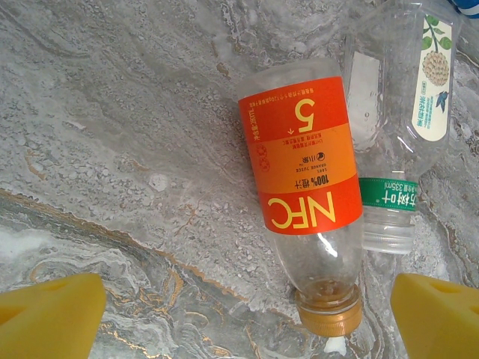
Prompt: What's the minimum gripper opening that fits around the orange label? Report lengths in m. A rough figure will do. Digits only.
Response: 0.05

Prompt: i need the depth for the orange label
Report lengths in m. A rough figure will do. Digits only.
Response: 0.14

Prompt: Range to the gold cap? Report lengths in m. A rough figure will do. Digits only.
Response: 0.17

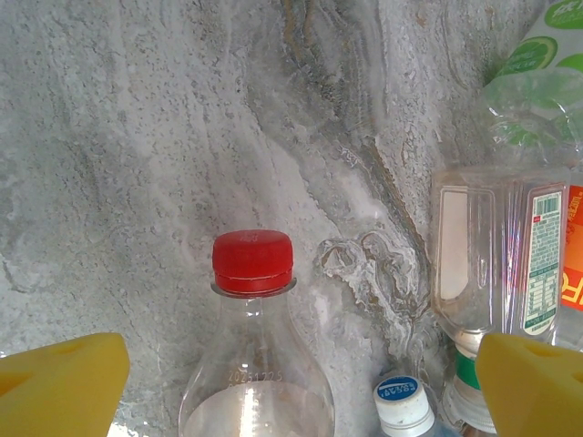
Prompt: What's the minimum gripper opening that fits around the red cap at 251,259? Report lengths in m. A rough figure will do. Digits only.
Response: 0.03

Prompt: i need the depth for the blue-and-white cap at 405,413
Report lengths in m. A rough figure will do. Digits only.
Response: 0.20

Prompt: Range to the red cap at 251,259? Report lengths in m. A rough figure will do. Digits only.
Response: 0.12

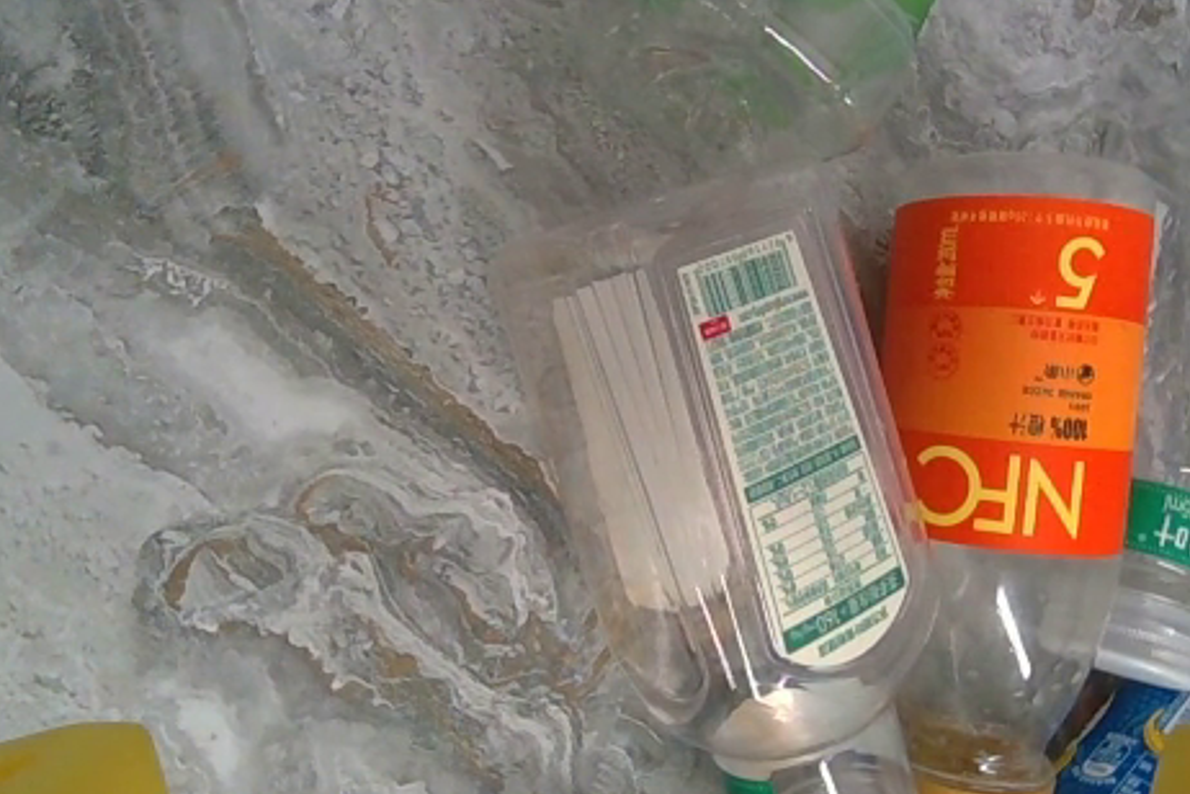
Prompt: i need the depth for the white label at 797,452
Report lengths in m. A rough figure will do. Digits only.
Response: 0.18

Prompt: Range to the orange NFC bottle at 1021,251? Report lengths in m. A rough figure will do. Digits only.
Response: 0.21

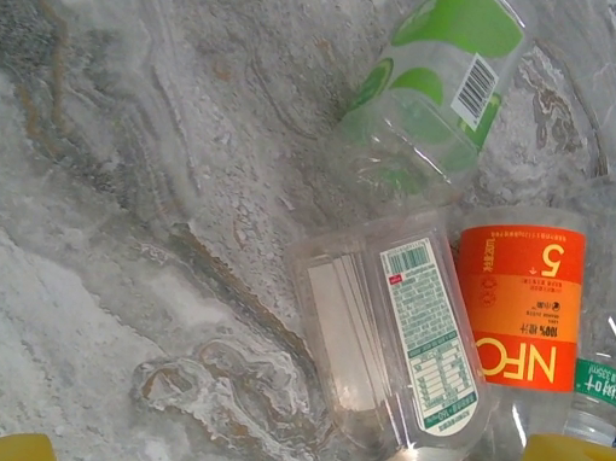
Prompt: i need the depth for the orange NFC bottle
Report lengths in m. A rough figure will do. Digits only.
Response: 0.22

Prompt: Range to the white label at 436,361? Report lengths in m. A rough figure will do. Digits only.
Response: 0.18

